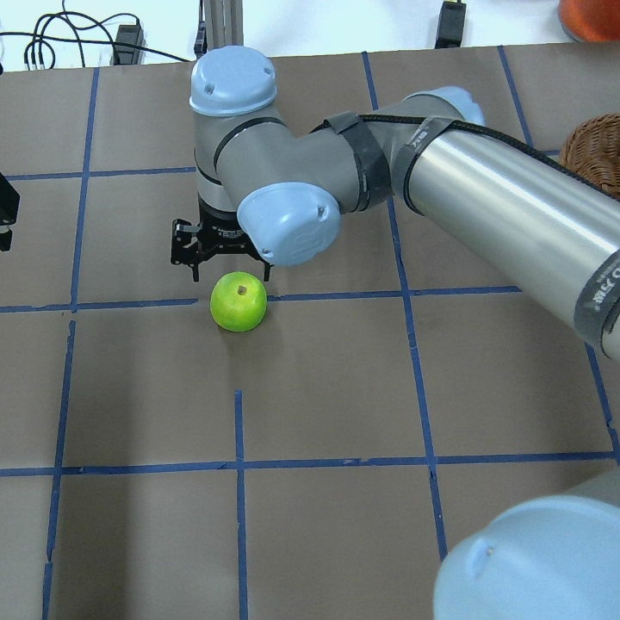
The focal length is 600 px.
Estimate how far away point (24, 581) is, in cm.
74.2
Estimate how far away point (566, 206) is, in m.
0.365
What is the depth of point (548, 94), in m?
1.006
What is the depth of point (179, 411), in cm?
82.3
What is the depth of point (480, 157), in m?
0.427
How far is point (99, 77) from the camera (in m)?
1.088
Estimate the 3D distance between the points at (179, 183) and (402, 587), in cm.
66.0
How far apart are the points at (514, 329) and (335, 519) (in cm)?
36.6
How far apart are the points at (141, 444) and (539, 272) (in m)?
0.567
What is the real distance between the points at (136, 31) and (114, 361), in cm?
72.7
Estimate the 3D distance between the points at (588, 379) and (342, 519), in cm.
38.2
